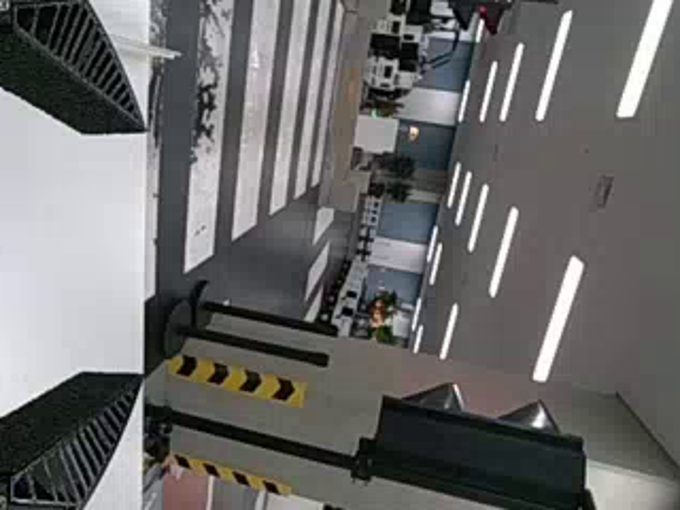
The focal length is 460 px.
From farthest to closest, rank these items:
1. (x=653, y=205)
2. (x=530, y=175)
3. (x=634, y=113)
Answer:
1. (x=530, y=175)
2. (x=634, y=113)
3. (x=653, y=205)

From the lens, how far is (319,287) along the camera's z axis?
8906 mm

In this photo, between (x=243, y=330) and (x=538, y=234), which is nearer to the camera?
(x=243, y=330)

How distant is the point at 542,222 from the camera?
5.163m

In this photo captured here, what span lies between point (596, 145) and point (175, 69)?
3654 millimetres

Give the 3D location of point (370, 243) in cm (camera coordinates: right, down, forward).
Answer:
(96.1, -37.9, 1494.3)

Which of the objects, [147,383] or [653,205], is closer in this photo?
[147,383]

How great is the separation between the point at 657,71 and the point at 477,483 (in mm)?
3213

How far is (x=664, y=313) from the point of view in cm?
275.9

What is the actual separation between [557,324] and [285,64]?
3.225m

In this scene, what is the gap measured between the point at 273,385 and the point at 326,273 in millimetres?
6746

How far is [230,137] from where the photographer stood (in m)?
2.842

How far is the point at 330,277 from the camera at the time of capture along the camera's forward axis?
10292mm

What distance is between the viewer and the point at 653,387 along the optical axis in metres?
2.727

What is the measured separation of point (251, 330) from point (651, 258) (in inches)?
104.29

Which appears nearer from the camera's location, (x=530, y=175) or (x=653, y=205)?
(x=653, y=205)

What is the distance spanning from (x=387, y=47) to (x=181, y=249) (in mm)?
7377

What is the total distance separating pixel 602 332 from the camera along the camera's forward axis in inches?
134.06

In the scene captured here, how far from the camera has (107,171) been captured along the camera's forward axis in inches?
19.75

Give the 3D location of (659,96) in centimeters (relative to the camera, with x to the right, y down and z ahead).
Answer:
(217.5, -108.4, 326.9)

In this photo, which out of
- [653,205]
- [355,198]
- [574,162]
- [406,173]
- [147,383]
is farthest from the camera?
[406,173]

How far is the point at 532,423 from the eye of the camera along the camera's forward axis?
1.835 metres

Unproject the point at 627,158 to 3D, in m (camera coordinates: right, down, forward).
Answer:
(2.128, -0.720, 3.542)
